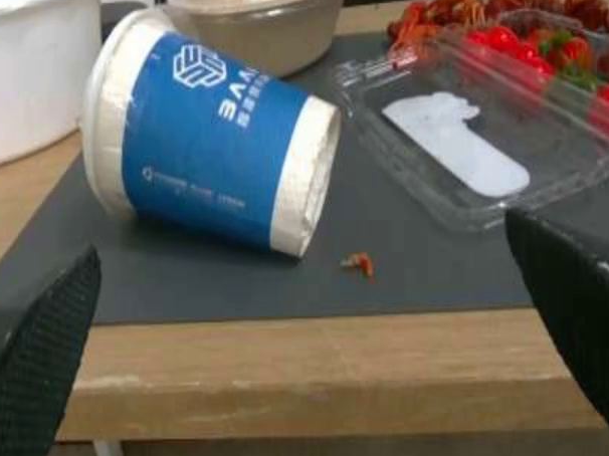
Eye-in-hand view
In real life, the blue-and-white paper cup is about 13 cm long.
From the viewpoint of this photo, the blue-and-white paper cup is 24 cm away.
